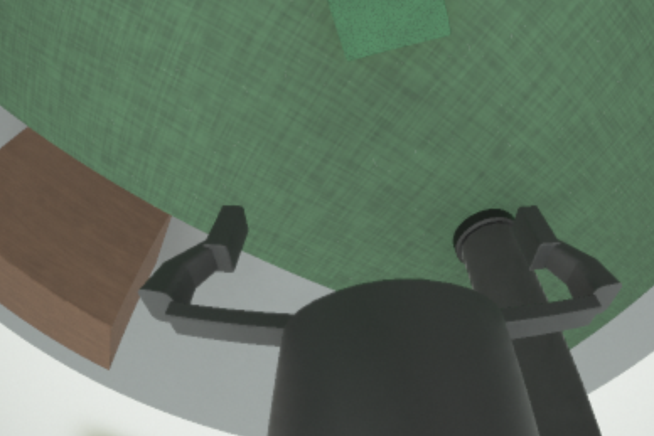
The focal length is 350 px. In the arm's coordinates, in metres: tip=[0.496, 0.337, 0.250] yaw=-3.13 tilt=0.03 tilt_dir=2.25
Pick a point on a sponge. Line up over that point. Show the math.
Sponge: pixel (390, 12)
Spot straight below the gripper: (364, 63)
Offset right in the image: about 0.019 m
Offset up in the image: about 0.052 m
Image right, in the arm's axes = (cos(yaw), sin(yaw)) = (cos(-3.13), sin(-3.13)) = (-1.000, -0.012)
Image up, in the arm's axes = (-sin(yaw), cos(yaw)) = (0.012, -1.000)
Move = offset right * image right + offset up * image up = 0.019 * (-1.000, -0.012) + 0.052 * (0.012, -1.000) = (-0.018, -0.052) m
Target = tip + move = (0.496, 0.337) + (-0.018, -0.052) = (0.478, 0.285) m
Length of the move = sqrt((-0.018)^2 + (-0.052)^2) = 0.055 m
Lined up already (within 0.02 m)? 0.055 >= 0.02, so no
